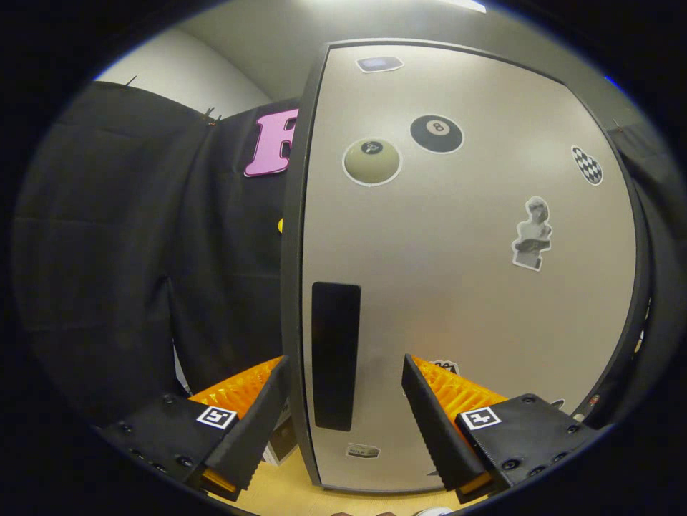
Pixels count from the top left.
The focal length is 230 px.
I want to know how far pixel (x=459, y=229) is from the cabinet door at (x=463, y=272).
3.5cm
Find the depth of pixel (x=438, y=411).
7.3cm
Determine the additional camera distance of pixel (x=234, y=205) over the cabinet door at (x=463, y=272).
55.9cm
